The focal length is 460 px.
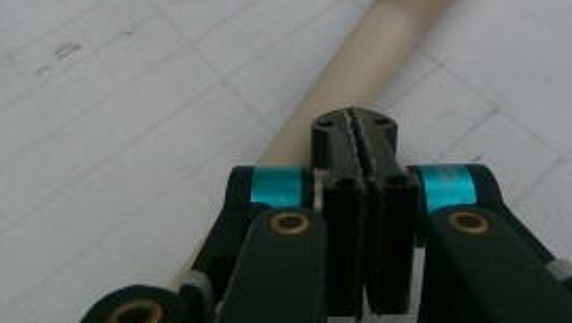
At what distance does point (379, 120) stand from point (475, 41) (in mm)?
55

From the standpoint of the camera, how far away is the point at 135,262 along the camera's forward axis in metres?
0.110

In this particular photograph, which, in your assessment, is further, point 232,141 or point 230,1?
point 230,1

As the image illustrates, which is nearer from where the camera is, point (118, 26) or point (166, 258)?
point (166, 258)

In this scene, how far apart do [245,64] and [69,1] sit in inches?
2.90

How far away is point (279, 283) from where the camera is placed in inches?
2.27

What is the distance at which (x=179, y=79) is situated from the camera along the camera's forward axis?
0.444ft

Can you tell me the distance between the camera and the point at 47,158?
128 millimetres

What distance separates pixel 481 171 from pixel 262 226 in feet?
0.129

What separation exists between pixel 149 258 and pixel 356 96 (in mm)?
61

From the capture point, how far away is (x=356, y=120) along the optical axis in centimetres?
9.4

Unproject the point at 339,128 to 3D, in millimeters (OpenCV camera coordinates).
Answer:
(11, -7, 91)

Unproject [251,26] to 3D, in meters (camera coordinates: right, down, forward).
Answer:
(-0.010, -0.042, 0.141)

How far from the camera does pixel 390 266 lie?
0.250ft

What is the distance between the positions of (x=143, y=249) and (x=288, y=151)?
43 millimetres

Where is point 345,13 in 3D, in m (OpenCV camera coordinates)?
(0.018, -0.045, 0.138)

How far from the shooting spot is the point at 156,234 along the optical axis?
0.370 ft

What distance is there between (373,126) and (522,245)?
36mm

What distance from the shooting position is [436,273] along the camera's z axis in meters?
0.068

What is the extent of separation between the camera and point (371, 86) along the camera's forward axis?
10.4cm

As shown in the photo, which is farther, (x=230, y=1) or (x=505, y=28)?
(x=230, y=1)
